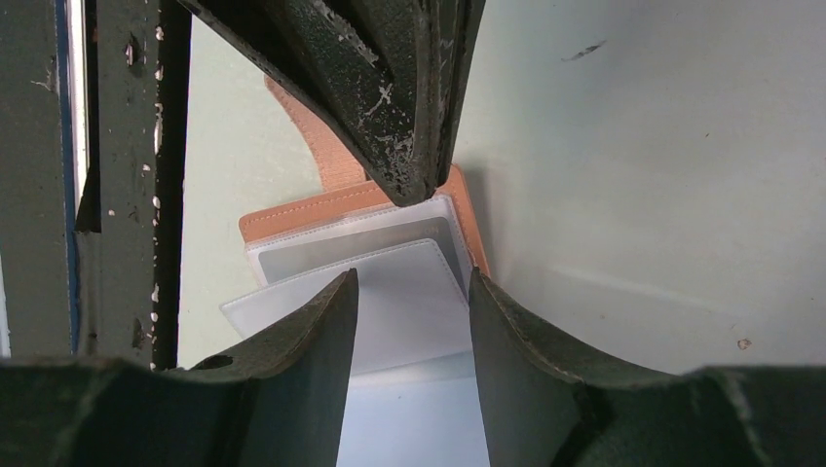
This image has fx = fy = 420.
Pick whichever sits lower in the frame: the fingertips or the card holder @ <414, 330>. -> The card holder @ <414, 330>
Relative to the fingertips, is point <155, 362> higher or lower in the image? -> Lower
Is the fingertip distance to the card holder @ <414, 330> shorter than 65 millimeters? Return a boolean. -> True
